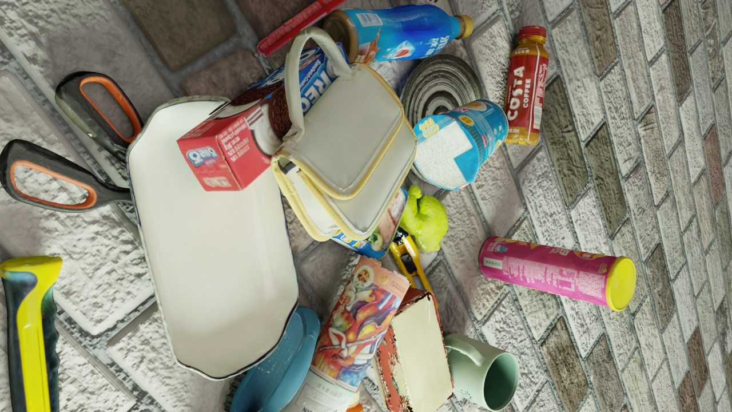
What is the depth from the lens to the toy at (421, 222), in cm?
70.8
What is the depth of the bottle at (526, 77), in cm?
80.1
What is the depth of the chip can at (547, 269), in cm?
75.7
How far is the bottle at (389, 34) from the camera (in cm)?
63.5
